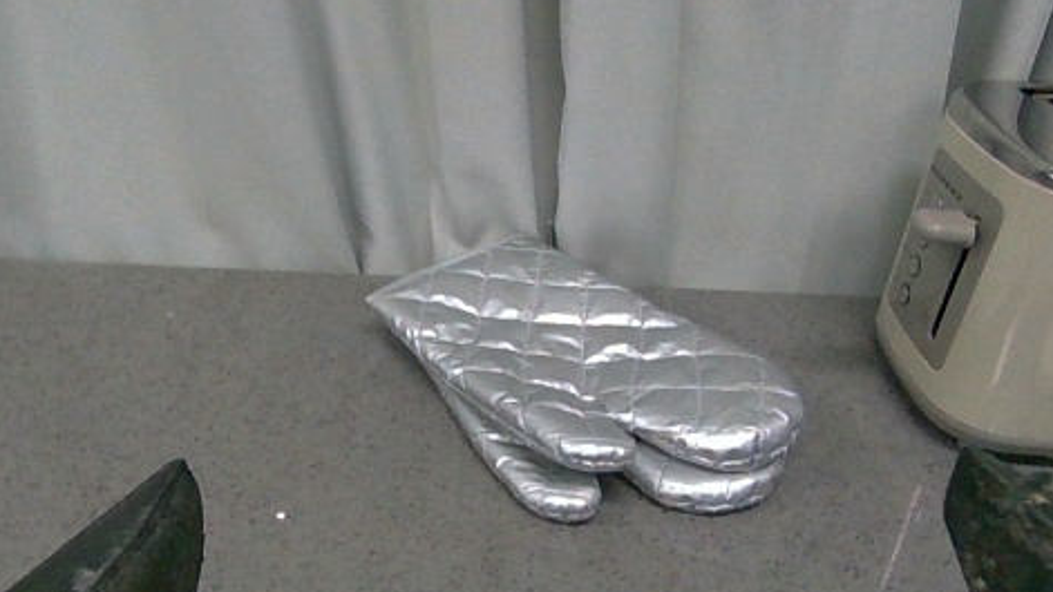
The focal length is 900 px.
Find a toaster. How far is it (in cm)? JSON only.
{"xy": [1040, 293], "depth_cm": 47.8}
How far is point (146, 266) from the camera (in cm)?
72.4
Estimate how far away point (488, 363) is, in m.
0.558
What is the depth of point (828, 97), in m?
0.617
